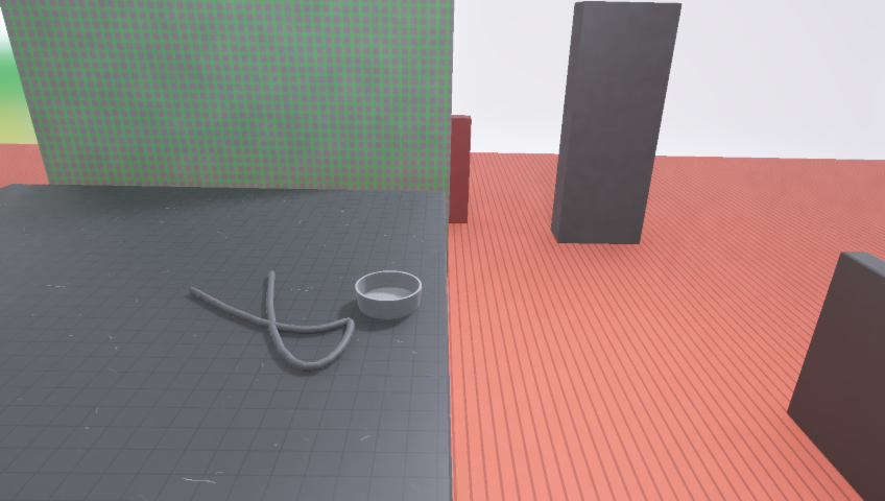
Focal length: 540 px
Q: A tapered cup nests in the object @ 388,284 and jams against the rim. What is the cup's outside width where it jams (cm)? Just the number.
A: 6.0
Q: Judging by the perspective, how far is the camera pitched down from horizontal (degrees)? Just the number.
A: 23
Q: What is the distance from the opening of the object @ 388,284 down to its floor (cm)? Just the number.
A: 1.7
